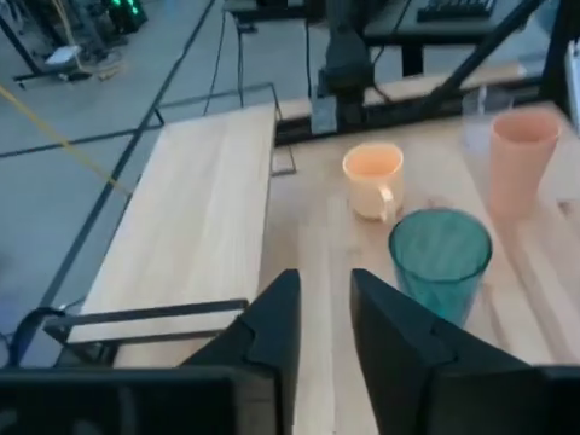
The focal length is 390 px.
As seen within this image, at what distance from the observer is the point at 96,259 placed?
205.5 centimetres

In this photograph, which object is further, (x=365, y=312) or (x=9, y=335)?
(x=9, y=335)

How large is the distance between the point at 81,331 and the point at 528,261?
0.53 m

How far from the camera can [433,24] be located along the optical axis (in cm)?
88.5

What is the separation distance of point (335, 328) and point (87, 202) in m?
2.39

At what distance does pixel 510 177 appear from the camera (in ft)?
1.66

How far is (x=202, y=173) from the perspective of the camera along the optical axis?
54.1 centimetres

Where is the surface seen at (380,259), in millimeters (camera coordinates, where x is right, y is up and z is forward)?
(127, -59, 552)

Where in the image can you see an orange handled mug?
[372,178]

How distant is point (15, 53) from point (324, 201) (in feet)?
17.88

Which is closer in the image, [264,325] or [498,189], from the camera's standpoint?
[264,325]

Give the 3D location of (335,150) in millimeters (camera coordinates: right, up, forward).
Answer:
(88, 130, 759)

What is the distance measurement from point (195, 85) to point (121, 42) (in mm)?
1978

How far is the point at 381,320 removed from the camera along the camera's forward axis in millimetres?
80

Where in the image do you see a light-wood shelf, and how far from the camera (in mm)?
[198,218], 476 mm

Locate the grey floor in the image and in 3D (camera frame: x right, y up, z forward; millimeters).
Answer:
(46, 169), at (-1798, 353, 2875)

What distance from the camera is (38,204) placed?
100.82 inches

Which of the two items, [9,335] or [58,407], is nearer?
[58,407]

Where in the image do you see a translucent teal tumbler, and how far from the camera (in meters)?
(441, 260), 0.416 meters

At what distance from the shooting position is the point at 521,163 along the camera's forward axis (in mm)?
482

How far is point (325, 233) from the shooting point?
61.2 cm

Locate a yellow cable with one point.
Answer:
(21, 106)

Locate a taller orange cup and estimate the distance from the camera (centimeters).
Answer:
[521, 161], 48.0 centimeters
